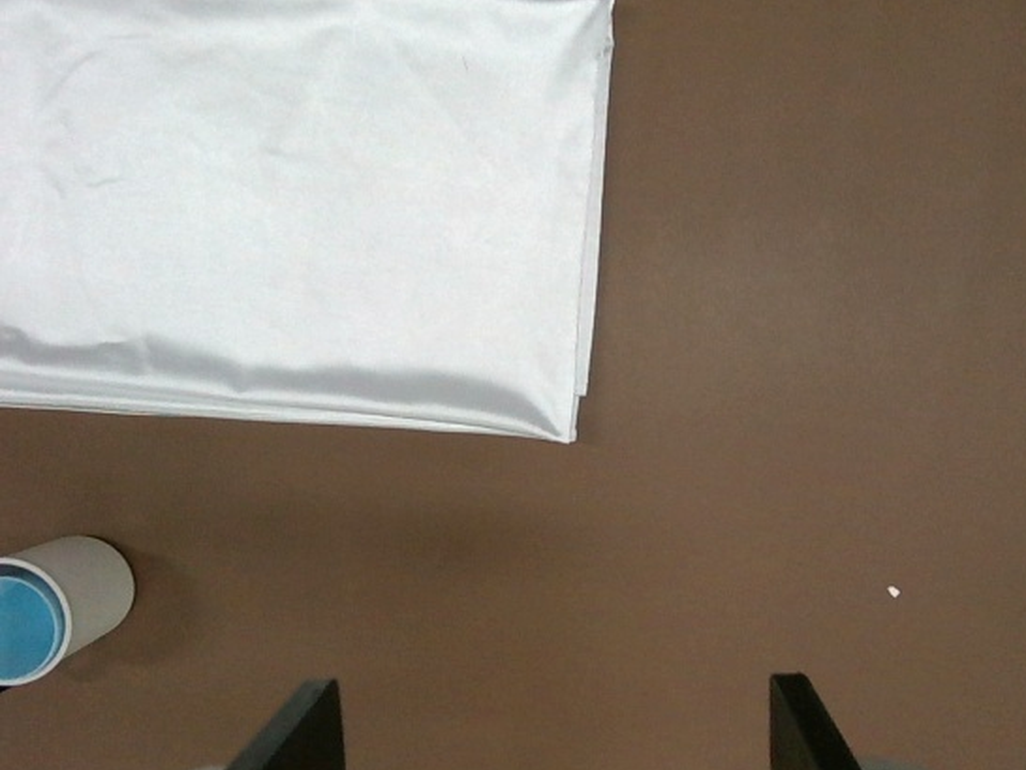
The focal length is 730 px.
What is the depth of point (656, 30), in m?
0.57
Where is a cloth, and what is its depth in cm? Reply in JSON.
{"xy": [303, 196], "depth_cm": 57.7}
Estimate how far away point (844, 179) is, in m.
0.58
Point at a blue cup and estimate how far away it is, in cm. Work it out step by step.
Location: (31, 605)
Edges: (32, 573), (32, 678)
Size in pixels = 678 - 573 = 105 px
Actual size ~ 7.3 cm
Depth = focal length * actual size / size in pixels = 730 * 7.3 / 105 = 50.8 cm
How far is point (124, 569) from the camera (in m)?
0.59
